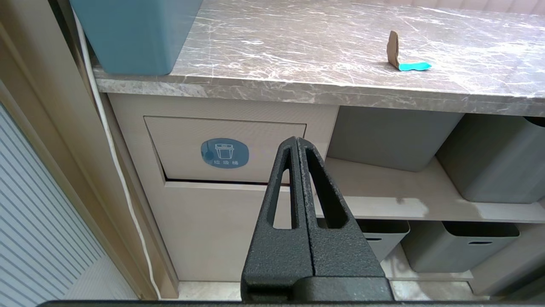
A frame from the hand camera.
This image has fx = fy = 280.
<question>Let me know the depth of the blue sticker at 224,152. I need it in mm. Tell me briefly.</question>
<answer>In this image, the depth of the blue sticker at 224,152 is roughly 596 mm.</answer>
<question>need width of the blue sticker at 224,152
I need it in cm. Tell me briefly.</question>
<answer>A grasp on the blue sticker at 224,152 requires a jaw opening of about 10 cm.</answer>
